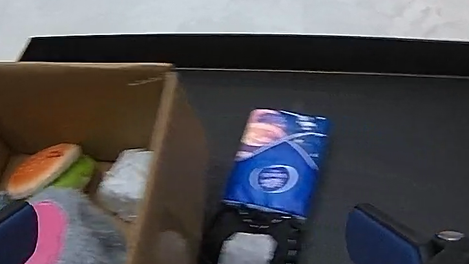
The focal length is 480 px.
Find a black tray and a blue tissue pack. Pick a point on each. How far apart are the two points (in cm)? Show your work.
Black tray: pixel (444, 134), depth ~ 26.7 cm
Blue tissue pack: pixel (276, 169), depth ~ 25.6 cm
Gap in the image plane ~ 11.2 cm
Depth gap = 26.7 - 25.6 = 1.1 cm
Distance = sqrt(gap in the image plane**2 + depth gap**2) = sqrt(11.2**2 + 1.1**2) = 11.3 cm
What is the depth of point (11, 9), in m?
0.465
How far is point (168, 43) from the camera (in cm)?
33.3
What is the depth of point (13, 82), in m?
0.255
